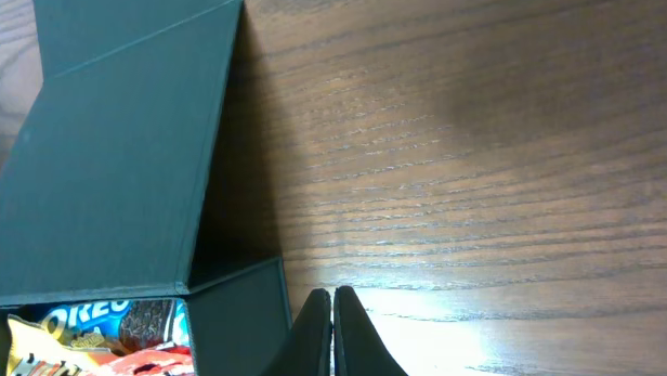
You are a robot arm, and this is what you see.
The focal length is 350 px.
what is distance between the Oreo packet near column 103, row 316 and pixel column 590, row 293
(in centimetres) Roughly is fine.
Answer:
Approximately 26 cm.
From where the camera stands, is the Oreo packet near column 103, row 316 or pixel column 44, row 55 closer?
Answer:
The Oreo packet near column 103, row 316.
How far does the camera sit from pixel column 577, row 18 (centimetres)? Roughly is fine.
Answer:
Approximately 16 cm.
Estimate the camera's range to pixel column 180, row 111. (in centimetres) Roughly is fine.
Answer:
Approximately 19 cm.
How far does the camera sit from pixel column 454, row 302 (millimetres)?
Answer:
Approximately 185 mm.
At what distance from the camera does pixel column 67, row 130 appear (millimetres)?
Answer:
Approximately 234 mm.
